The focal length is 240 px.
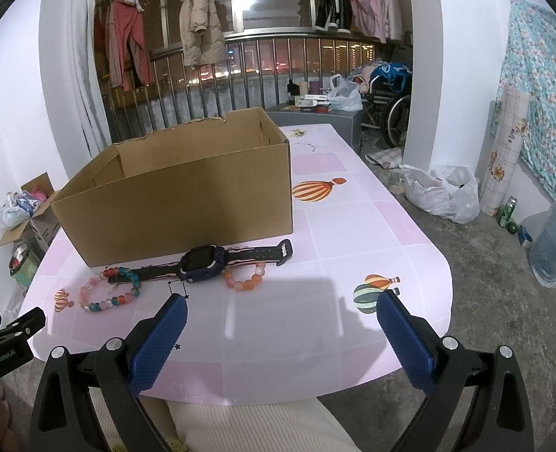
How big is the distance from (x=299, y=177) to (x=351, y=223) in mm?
140

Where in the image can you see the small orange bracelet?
(245, 277)

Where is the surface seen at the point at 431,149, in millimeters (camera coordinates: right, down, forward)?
(847, -429, 1049)

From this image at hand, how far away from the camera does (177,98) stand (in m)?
1.984

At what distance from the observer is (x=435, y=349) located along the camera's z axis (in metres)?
0.059

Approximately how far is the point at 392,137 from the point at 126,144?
1718mm

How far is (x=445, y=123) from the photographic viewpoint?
0.932m

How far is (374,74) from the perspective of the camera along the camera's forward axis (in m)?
1.320

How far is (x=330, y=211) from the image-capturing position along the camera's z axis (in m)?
0.307

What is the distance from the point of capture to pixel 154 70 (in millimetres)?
1695

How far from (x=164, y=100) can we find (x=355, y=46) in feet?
6.617

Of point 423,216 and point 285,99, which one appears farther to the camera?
point 285,99

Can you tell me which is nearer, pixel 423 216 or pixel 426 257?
pixel 426 257

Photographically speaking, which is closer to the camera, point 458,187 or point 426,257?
point 426,257

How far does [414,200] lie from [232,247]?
1124 mm

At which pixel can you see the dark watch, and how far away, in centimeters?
(202, 265), 22.0 centimeters

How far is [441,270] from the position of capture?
0.697ft

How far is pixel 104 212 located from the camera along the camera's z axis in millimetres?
205

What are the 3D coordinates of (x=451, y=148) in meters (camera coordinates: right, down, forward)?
(0.984, -0.447, 1.016)
